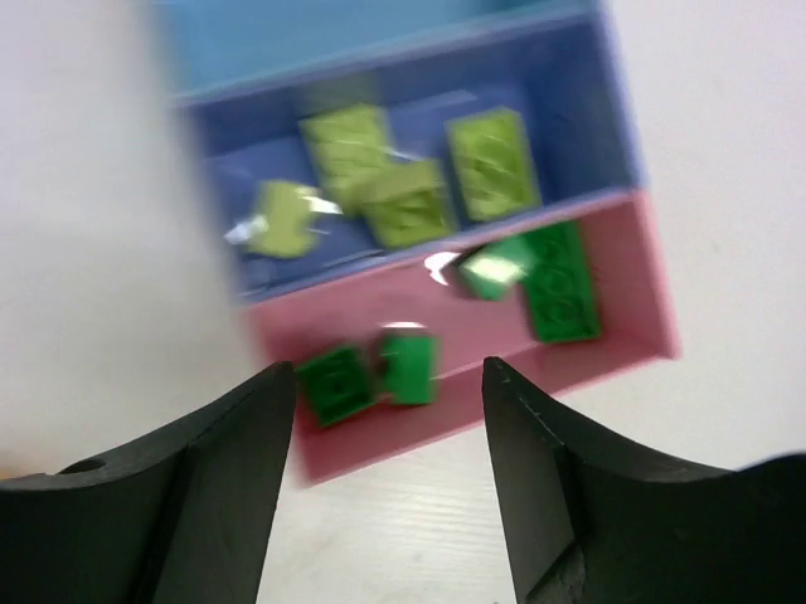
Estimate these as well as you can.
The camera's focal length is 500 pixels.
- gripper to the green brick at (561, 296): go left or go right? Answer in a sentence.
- Compared with the jaws, the green brick at (561, 296) is off to the right.
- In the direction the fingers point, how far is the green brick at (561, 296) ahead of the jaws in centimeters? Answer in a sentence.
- Measured along the approach axis, the fingertips are short of the green brick at (561, 296) by 8.8 cm.
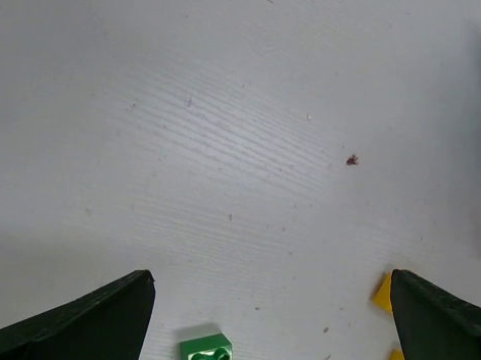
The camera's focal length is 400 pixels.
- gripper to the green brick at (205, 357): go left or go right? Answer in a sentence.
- Compared with the jaws, the green brick at (205, 357) is off to the left.
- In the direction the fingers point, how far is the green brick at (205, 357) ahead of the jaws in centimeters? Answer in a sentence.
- Measured along the approach axis, the fingertips are short of the green brick at (205, 357) by 2.2 cm.
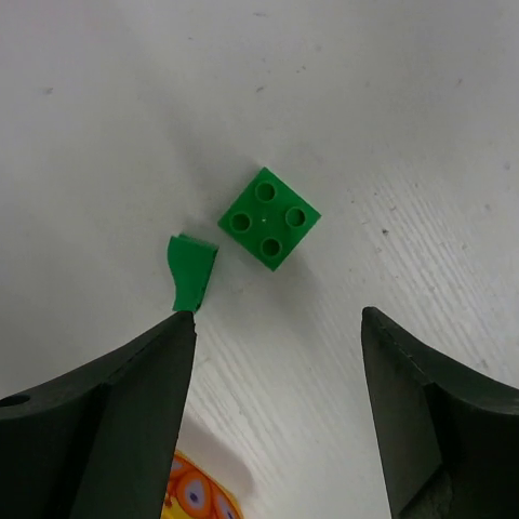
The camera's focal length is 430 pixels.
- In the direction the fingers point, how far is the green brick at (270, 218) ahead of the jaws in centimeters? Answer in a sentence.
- Measured along the approach axis, the fingertips are short of the green brick at (270, 218) by 4.5 cm.
